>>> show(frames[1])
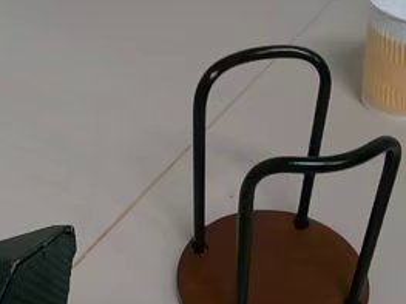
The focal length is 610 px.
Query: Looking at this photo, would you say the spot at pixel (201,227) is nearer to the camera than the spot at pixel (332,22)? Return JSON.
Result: {"estimate": true}
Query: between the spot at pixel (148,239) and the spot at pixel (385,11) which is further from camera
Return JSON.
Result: {"estimate": "spot at pixel (385,11)"}
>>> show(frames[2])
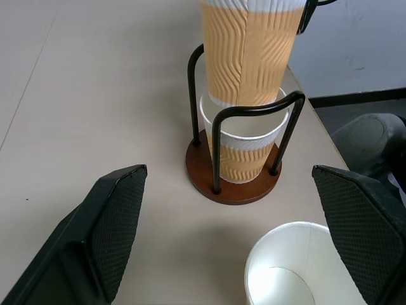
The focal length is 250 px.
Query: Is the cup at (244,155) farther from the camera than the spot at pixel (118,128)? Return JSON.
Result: {"estimate": false}
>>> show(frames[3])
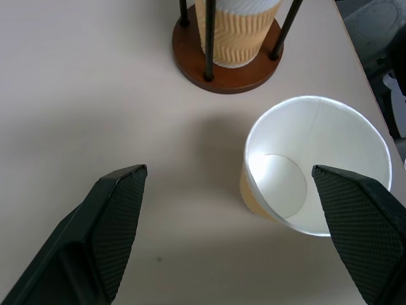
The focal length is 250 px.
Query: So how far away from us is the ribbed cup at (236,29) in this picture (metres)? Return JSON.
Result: {"estimate_m": 0.173}
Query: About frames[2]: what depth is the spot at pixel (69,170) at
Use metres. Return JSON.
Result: {"estimate_m": 0.283}
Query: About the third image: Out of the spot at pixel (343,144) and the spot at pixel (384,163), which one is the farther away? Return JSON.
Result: {"estimate": "spot at pixel (343,144)"}
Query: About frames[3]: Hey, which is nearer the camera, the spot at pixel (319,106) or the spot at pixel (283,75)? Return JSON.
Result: {"estimate": "spot at pixel (319,106)"}
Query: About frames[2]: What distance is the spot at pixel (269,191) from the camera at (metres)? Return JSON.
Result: {"estimate_m": 0.258}
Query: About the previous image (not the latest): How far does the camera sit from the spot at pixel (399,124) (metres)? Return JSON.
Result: {"estimate_m": 0.398}
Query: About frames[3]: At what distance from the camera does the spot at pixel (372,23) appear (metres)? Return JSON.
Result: {"estimate_m": 0.372}
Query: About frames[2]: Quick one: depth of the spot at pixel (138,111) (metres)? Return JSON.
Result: {"estimate_m": 0.332}
